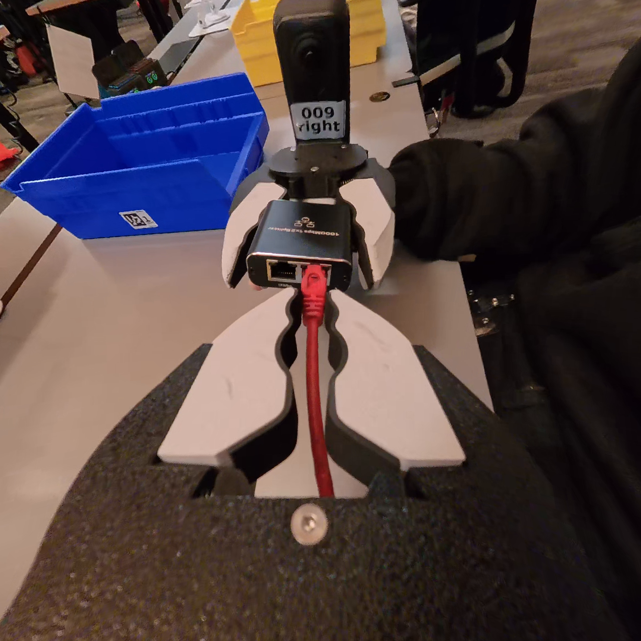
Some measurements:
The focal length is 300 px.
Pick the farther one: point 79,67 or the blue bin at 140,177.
Farther: point 79,67
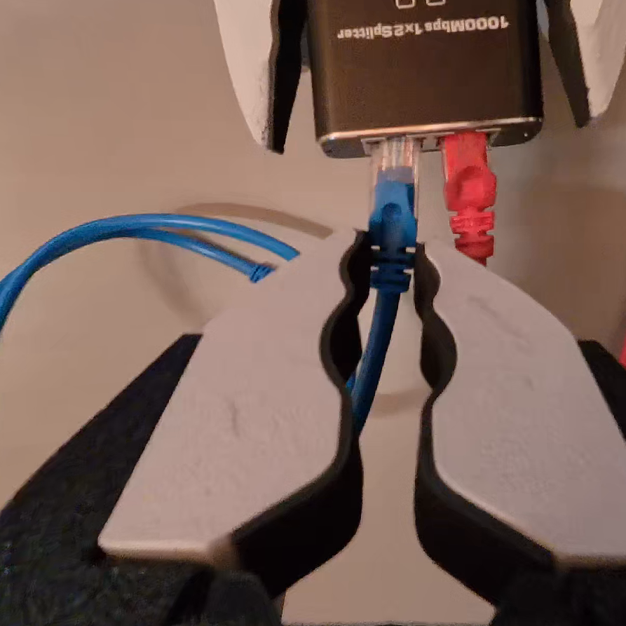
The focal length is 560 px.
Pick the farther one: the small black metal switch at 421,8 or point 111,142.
Farther: point 111,142
